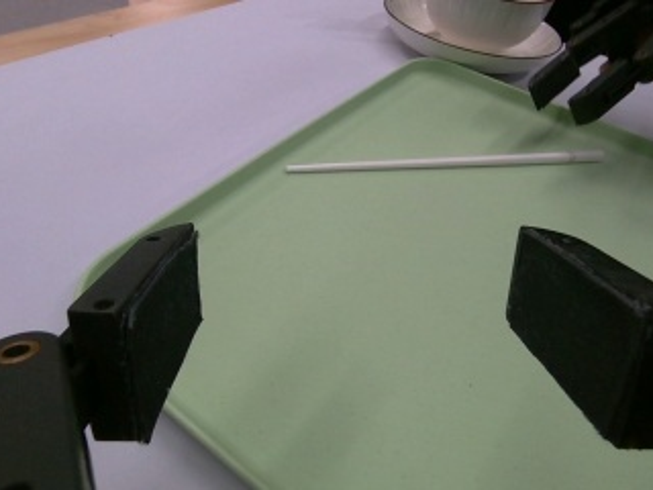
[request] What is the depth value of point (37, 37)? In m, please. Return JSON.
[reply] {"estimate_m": 0.406}
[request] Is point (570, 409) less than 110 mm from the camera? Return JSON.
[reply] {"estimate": false}
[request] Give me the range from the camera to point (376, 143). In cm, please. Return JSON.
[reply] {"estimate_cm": 31.7}
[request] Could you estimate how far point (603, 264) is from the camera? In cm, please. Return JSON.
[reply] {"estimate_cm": 8.4}
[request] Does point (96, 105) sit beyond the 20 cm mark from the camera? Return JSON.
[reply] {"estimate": true}
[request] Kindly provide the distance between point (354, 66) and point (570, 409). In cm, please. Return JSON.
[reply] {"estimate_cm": 32.5}
